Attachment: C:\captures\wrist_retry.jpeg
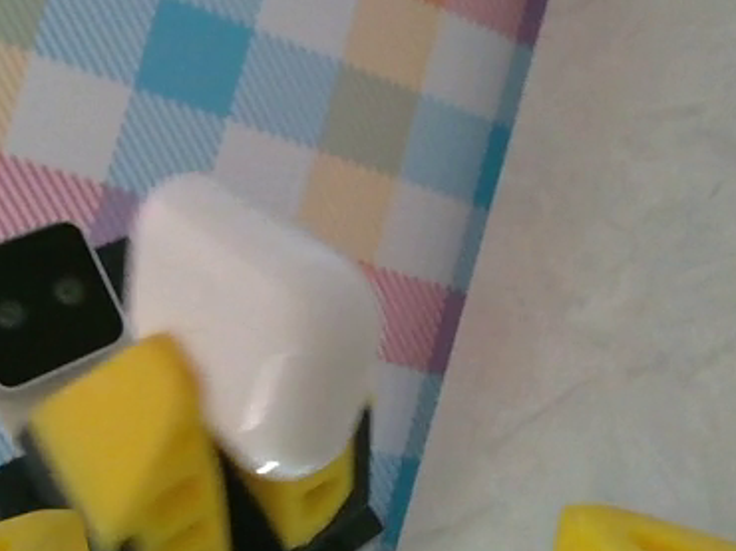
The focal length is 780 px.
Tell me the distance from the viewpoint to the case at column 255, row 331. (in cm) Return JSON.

{"estimate_cm": 12.8}

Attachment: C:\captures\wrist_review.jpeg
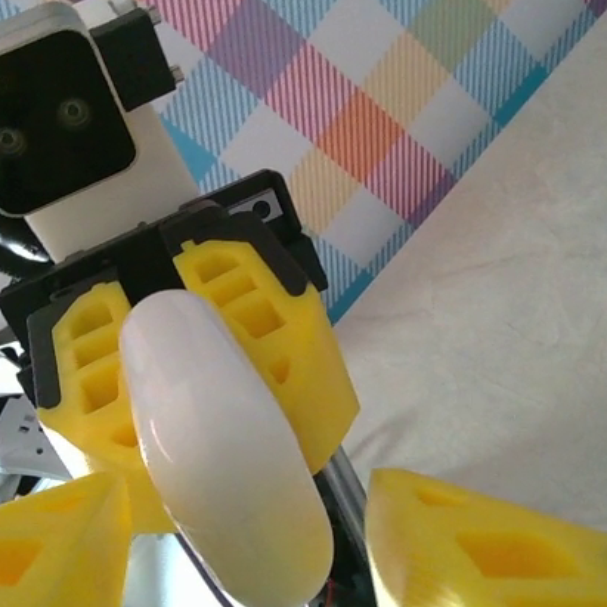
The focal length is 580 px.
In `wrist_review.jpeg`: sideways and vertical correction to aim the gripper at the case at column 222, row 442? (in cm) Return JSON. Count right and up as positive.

{"right_cm": -0.4, "up_cm": 1.5}

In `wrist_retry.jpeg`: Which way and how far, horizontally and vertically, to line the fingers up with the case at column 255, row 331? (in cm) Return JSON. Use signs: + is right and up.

{"right_cm": -1.0, "up_cm": 0.4}

